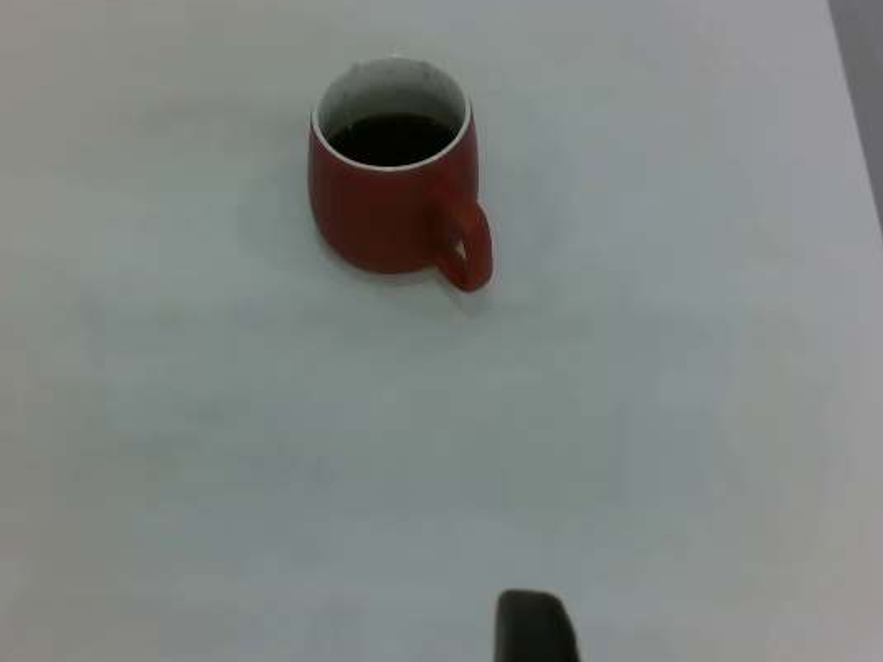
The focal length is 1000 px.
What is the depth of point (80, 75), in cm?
63.9
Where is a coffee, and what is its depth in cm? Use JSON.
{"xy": [396, 137], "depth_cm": 55.1}
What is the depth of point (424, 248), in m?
0.536
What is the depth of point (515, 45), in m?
0.648
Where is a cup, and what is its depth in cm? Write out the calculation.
Location: (390, 218)
Edge pixels: (378, 61), (407, 271)
Apparent size = sqrt((407 - 378)**2 + (271 - 61)**2) = 212 px
Physical size ~ 11.3 cm
Distance from the camera = focal length * physical size / apparent size = 1000 * 11.3 / 212 = 53.3 cm
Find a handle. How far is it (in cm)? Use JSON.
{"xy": [471, 273], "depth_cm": 52.0}
